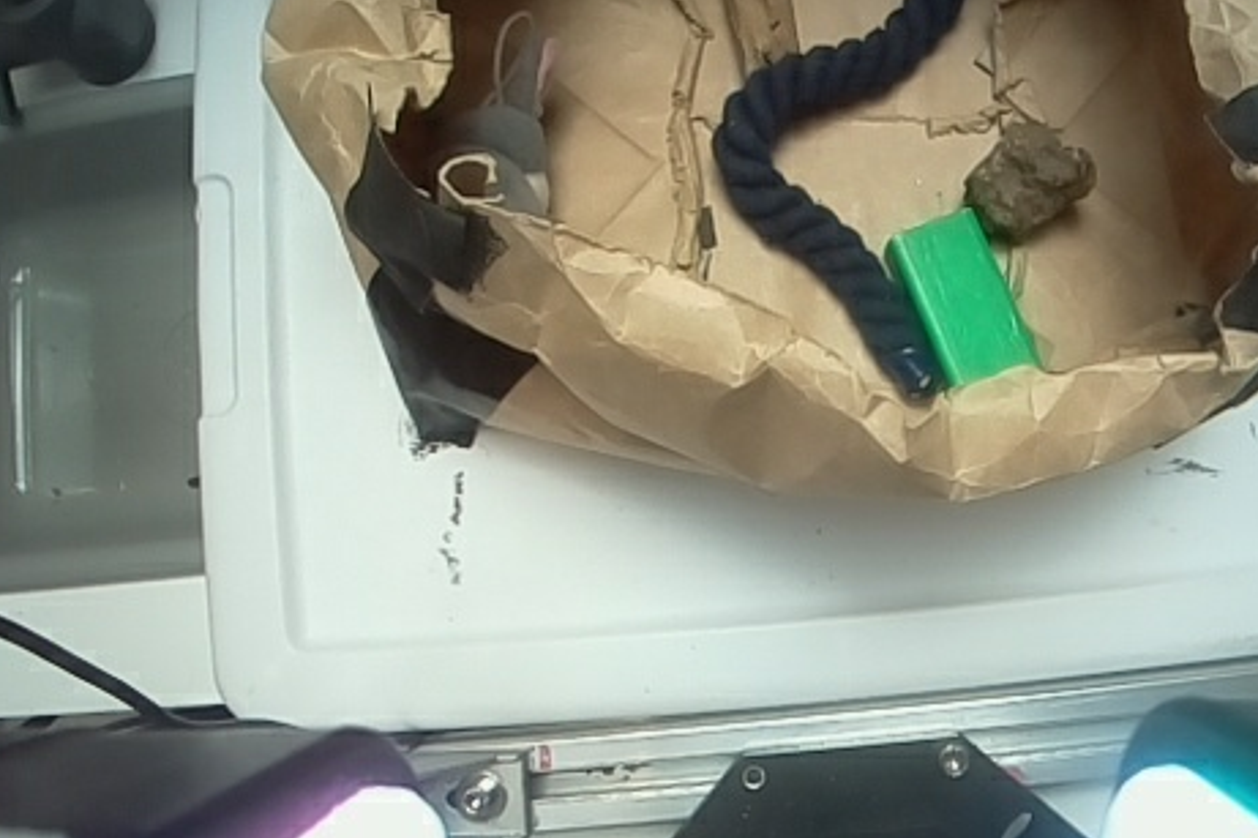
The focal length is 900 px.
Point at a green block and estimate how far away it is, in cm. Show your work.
Position in the image: (961, 298)
Edges: (921, 321), (1005, 282)
Apparent size = sqrt((1005 - 921)^2 + (321 - 282)^2) = 93 px
True size: about 2.9 cm
Depth = focal length * true size / apparent size = 900 * 2.9 / 93 = 28.1 cm
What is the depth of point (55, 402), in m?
0.32
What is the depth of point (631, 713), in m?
0.29
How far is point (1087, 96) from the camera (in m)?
0.30
